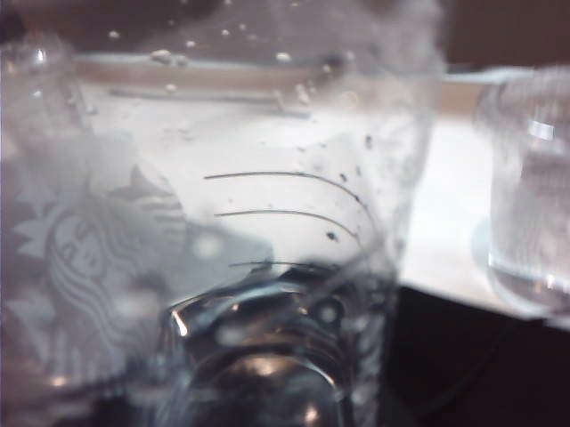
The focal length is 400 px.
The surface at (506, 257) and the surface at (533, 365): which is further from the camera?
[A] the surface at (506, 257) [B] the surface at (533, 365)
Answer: A
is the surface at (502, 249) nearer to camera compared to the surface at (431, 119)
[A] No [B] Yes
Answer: B
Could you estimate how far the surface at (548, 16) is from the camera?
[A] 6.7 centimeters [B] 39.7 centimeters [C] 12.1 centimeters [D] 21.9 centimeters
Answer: B
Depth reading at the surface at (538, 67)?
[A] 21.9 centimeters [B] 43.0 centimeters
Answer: B
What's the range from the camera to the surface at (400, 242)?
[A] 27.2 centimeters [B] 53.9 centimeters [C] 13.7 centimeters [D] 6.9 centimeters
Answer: A
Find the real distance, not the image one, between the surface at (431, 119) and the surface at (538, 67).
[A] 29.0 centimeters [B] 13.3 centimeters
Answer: B
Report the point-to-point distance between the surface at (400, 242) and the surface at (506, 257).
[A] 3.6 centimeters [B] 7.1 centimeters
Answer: B
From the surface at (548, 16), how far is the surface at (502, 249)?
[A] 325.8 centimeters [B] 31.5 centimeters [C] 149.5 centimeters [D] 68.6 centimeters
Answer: B
